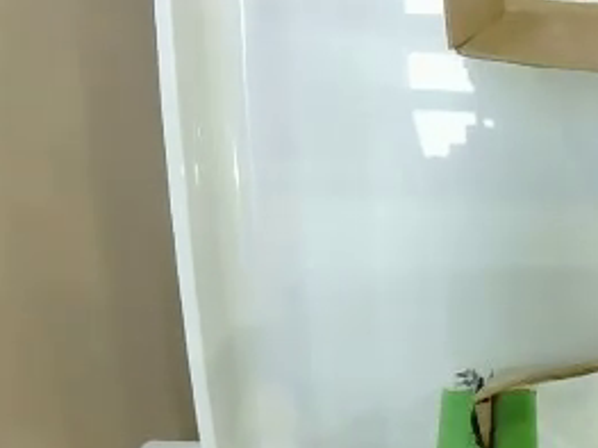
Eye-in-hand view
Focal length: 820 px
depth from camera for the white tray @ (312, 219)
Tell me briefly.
About 16.6cm.

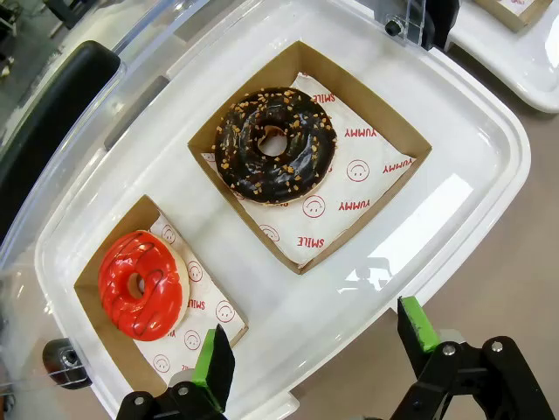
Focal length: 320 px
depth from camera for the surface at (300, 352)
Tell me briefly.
About 22.3cm.

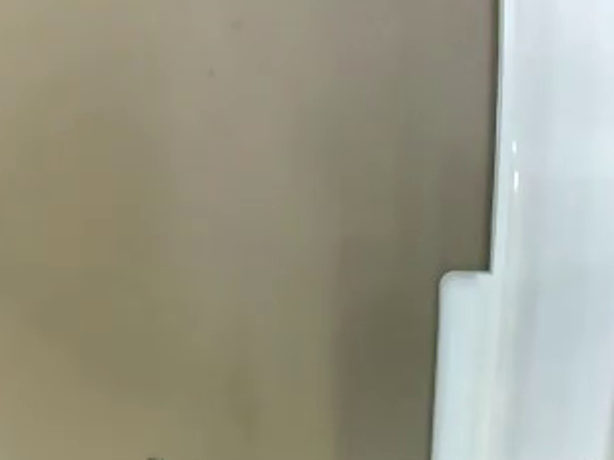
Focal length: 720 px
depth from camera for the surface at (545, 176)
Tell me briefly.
About 22.2cm.

